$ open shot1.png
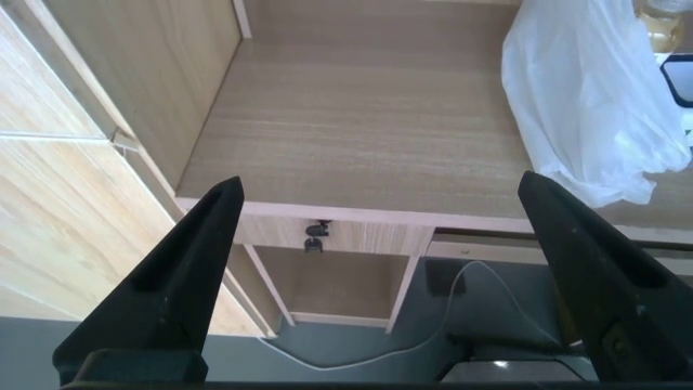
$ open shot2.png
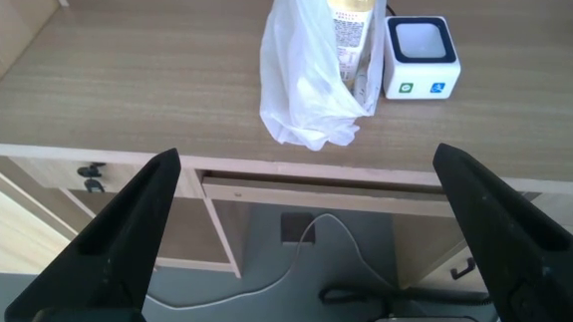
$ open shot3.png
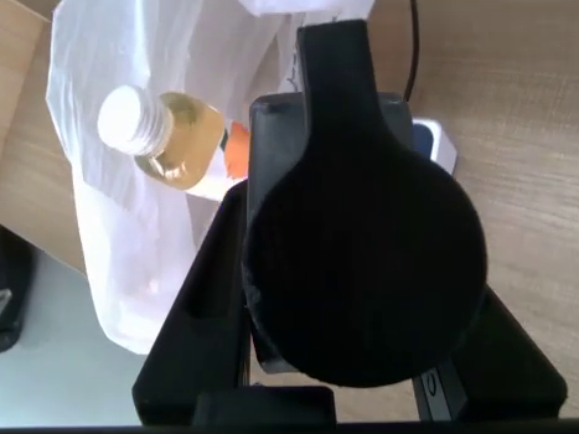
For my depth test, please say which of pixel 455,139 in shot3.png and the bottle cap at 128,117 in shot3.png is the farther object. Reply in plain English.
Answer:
Ranking pixel 455,139 in shot3.png and the bottle cap at 128,117 in shot3.png by depth, the farther comes out as pixel 455,139 in shot3.png.
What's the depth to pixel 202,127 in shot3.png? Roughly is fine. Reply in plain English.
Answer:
Seen from the camera, pixel 202,127 in shot3.png lies at a depth of 252 mm.
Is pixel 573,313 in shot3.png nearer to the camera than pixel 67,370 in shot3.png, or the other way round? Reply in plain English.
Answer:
Weighing pixel 67,370 in shot3.png against pixel 573,313 in shot3.png for camera distance, the nearer is pixel 573,313 in shot3.png.
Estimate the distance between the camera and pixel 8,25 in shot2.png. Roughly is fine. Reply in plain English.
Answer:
The camera is separated from pixel 8,25 in shot2.png by 494 mm.
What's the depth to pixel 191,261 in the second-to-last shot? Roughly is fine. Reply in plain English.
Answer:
Along the camera's viewing axis, pixel 191,261 in the second-to-last shot is 922 mm out.
